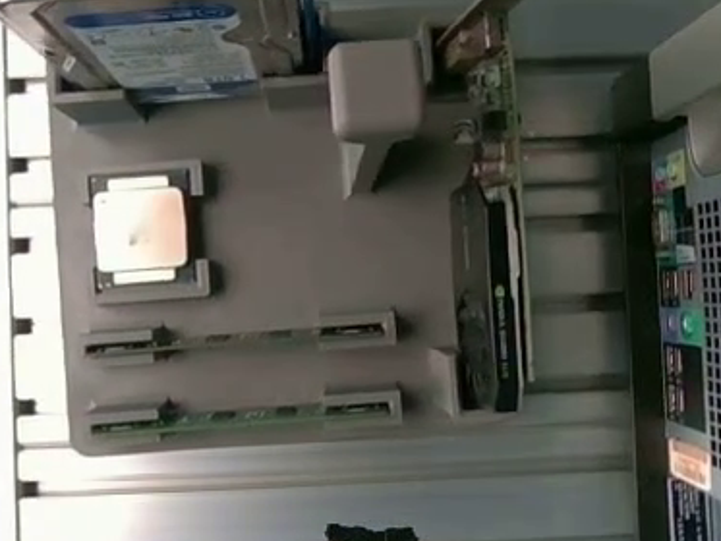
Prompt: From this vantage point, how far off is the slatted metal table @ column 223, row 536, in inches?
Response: 14.6 in

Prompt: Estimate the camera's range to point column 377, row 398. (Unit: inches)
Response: 13.7 in

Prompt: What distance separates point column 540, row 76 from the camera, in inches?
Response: 15.3 in

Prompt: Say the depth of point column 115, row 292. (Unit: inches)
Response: 13.9 in

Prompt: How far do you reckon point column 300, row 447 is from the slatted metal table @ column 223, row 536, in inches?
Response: 2.3 in

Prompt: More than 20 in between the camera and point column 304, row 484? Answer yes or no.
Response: No

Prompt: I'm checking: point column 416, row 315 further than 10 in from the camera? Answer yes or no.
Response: Yes

